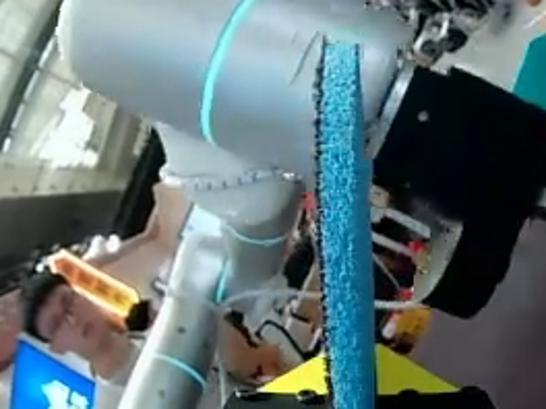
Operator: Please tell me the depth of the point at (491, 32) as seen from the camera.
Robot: about 3.45 m
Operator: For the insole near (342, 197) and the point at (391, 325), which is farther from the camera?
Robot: the point at (391, 325)
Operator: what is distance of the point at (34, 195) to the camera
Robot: about 5.77 m
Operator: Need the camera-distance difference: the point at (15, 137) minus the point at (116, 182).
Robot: about -2.26 m
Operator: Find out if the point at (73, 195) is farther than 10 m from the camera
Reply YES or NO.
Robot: NO
